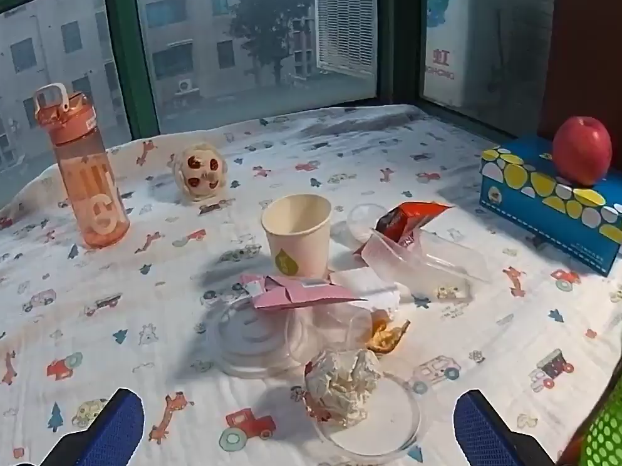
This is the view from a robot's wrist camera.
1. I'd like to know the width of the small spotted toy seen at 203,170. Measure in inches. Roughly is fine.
3 inches
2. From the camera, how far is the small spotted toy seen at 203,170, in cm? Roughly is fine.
53 centimeters
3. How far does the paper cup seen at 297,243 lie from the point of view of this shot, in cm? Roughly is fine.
34 centimeters
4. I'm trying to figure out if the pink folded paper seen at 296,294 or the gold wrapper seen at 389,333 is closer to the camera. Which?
the pink folded paper
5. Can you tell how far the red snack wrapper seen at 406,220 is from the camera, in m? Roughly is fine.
0.36 meters
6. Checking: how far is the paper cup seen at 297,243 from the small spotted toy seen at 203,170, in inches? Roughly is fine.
10 inches
